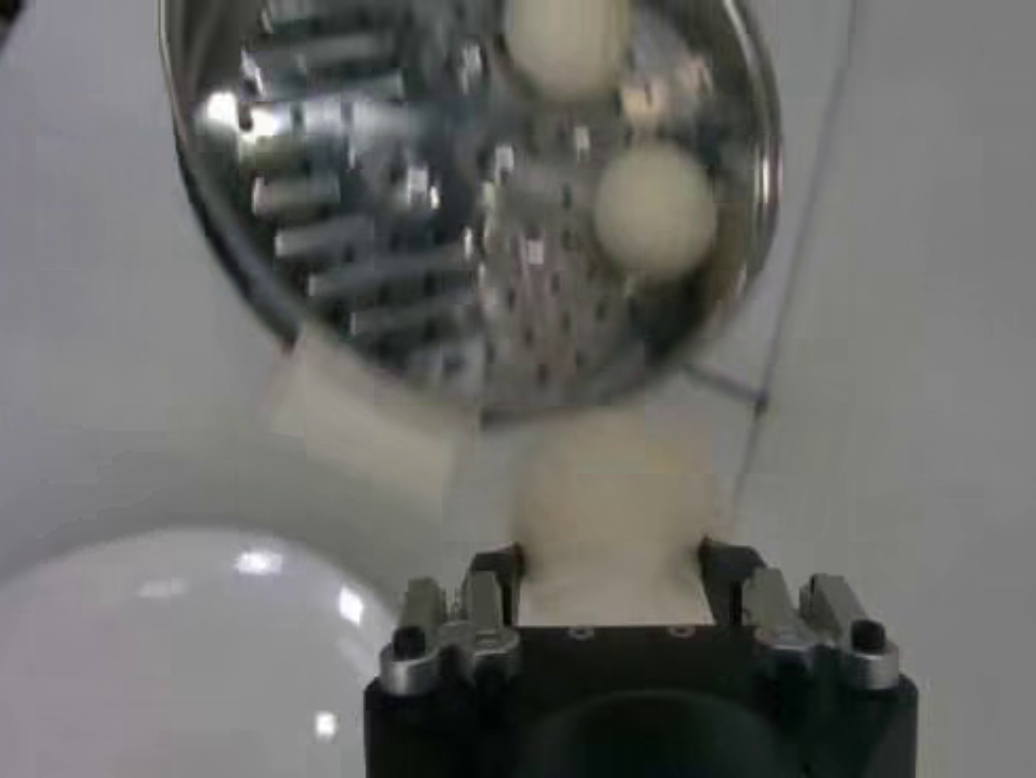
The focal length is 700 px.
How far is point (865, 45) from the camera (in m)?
0.661
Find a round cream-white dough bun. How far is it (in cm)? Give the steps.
Pixel: (565, 32)
Edge pixels: (510, 50), (626, 50)
Apparent size = 626 - 510 = 116 px
Actual size ≈ 6.6 cm
Depth = focal length × actual size / apparent size = 700 × 6.6 / 116 = 39.8 cm
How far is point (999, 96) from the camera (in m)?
0.594
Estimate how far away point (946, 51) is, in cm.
60.5
